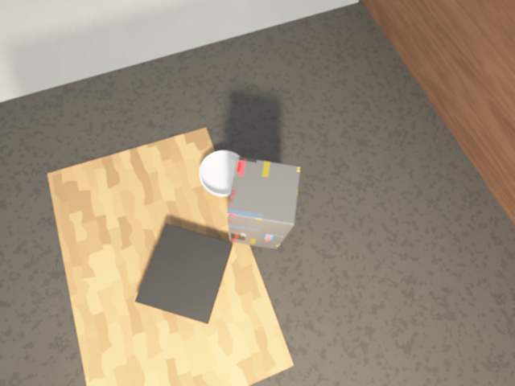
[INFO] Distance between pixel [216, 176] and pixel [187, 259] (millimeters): 158
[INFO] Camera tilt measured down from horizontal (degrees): 71
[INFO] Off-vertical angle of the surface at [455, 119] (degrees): 0
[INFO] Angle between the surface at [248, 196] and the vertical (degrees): 90
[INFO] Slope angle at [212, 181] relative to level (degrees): 0
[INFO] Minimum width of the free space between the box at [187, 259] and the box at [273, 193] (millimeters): 4
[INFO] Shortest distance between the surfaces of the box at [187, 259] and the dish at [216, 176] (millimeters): 73
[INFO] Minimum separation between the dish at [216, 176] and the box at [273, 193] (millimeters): 8
